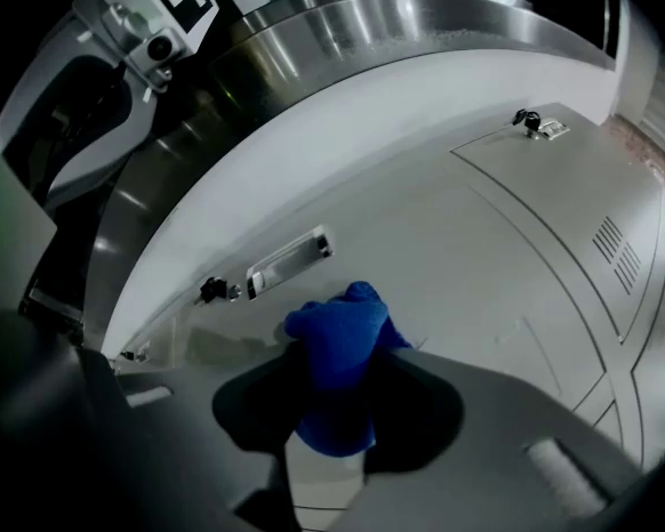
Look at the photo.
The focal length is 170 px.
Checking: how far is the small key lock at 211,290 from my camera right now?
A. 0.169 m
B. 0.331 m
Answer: A
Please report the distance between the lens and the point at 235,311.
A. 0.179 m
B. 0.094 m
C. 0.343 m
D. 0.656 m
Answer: A
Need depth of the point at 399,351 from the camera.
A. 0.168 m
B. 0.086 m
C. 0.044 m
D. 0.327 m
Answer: B
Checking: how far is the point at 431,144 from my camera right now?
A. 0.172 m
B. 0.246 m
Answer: A
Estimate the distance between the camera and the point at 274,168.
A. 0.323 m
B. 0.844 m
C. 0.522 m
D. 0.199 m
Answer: D
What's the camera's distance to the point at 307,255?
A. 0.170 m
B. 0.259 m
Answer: A
